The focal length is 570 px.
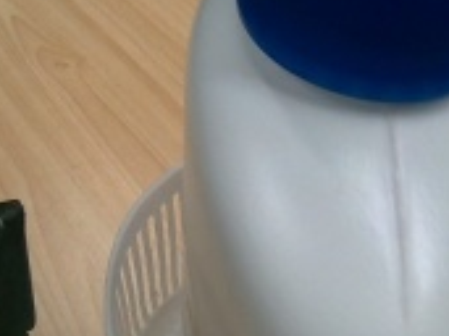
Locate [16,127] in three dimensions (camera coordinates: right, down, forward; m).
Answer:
(-0.121, -0.024, 0.339)

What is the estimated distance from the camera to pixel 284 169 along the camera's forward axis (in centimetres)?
6.9

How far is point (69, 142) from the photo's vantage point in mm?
333

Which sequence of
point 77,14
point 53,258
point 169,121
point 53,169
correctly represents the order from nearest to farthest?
point 53,258, point 53,169, point 169,121, point 77,14

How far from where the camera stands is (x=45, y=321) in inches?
10.53

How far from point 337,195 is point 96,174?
0.872 ft

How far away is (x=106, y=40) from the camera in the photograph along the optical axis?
388 millimetres

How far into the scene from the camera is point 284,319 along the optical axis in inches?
2.59

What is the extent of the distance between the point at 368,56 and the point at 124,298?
6.28 inches

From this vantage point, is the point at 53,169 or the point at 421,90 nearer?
the point at 421,90

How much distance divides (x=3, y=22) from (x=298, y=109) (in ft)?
1.22

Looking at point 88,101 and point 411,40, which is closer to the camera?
point 411,40

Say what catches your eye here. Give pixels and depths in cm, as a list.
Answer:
- bottle (358, 229): 6.6 cm

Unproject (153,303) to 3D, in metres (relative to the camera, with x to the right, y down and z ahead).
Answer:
(-0.030, 0.059, 0.247)

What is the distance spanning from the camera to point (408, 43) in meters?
0.07

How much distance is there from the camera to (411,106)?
2.82 inches

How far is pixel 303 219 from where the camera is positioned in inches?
2.65
